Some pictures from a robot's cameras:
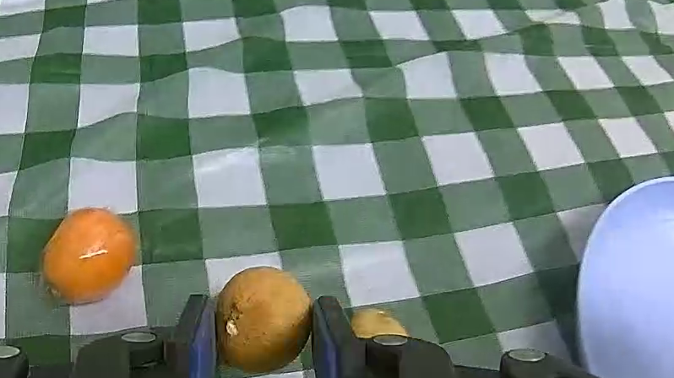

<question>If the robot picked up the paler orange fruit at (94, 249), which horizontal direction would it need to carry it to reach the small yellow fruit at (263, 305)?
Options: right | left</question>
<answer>right</answer>
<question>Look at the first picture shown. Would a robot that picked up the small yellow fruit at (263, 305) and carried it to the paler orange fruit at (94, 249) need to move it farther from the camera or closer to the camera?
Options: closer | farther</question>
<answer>farther</answer>
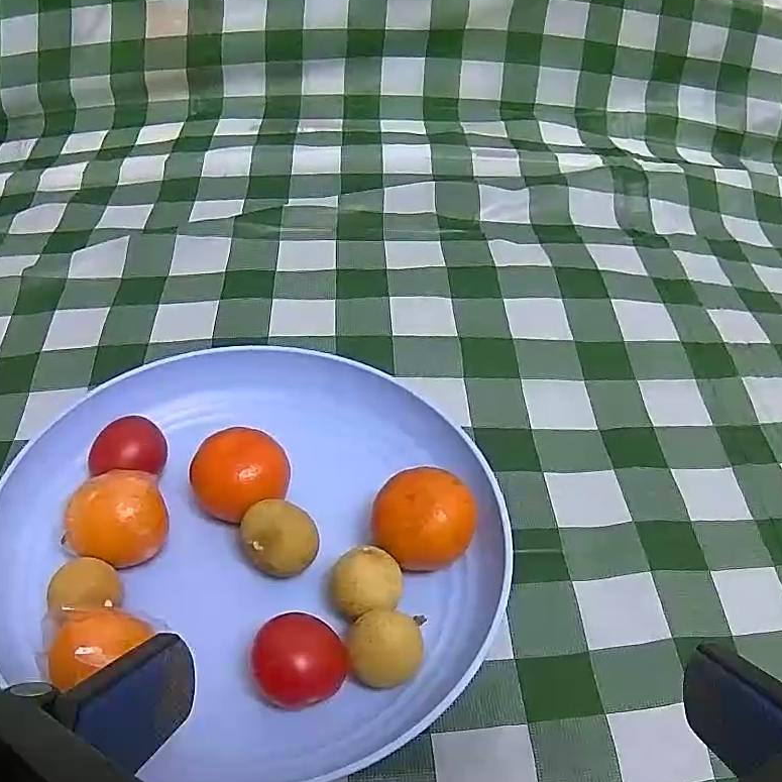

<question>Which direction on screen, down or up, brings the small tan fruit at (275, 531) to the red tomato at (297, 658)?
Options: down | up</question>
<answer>down</answer>
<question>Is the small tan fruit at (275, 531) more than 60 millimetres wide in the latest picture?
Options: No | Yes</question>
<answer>No</answer>
